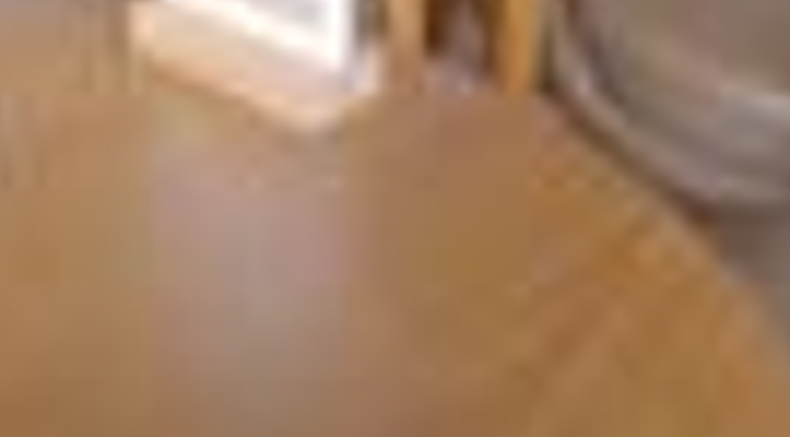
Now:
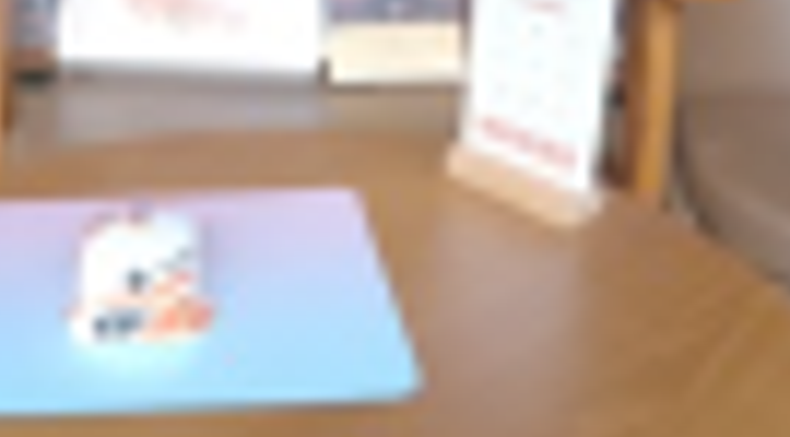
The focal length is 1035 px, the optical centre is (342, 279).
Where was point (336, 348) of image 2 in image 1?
out of view
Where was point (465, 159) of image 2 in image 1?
[161, 21]
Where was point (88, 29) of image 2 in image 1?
out of view
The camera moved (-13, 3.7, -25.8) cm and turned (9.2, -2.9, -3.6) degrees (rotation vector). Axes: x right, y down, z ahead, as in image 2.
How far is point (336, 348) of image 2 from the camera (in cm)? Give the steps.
Match in image 1: out of view, so can't triangulate
Depth by eye ≈ 51.4 cm
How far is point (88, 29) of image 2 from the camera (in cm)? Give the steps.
Match in image 1: out of view, so can't triangulate
Depth by eye ≈ 110.2 cm
